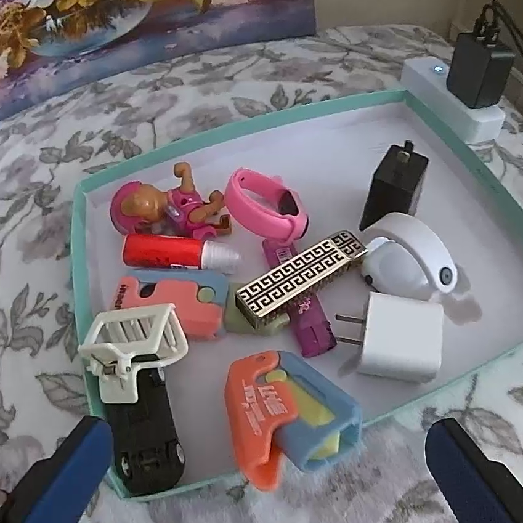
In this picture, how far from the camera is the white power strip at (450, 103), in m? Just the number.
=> 0.283
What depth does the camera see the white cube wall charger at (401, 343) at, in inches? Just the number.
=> 7.2
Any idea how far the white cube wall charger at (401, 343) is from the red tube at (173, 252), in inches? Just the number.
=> 5.5
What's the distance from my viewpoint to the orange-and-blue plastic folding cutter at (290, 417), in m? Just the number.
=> 0.153
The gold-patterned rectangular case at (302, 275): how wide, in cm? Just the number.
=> 2.1
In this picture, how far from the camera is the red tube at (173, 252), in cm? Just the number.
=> 22.2
